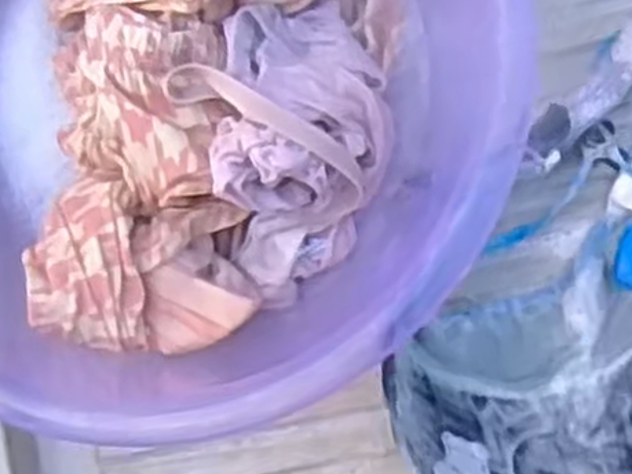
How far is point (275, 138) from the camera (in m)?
0.446
